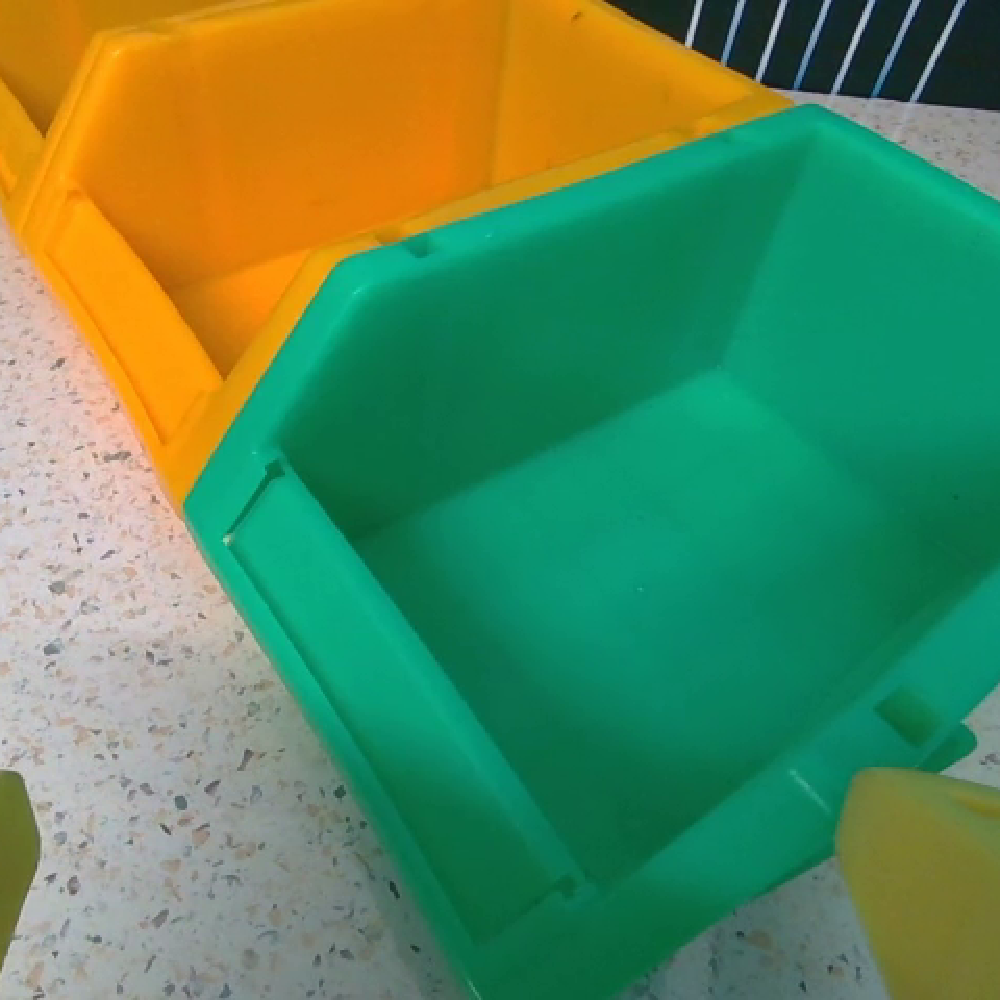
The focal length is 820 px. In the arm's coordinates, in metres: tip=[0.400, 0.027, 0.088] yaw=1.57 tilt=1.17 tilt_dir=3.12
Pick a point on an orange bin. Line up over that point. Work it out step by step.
Orange bin: at (240, 146)
Where the gripper would land: (417, 929)
Offset right in the picture ≈ -0.055 m
Offset up in the picture ≈ 0.211 m
Picture right, in the arm's axes = (cos(yaw), sin(yaw)) = (cos(1.57), sin(1.57)) = (0.001, 1.000)
Picture up, in the arm's axes = (-sin(yaw), cos(yaw)) = (-1.000, 0.001)
Move = offset right × picture right + offset up × picture up = -0.055 × (0.001, 1.000) + 0.211 × (-1.000, 0.001) = (-0.211, -0.055) m
Goal = tip + move = (0.400, 0.027) + (-0.211, -0.055) = (0.189, -0.028) m
Length of the move = √((-0.211)² + (-0.055)²) = 0.218 m
Lined up to begin with (within 0.02 m)? 0.218 ≥ 0.02, so no
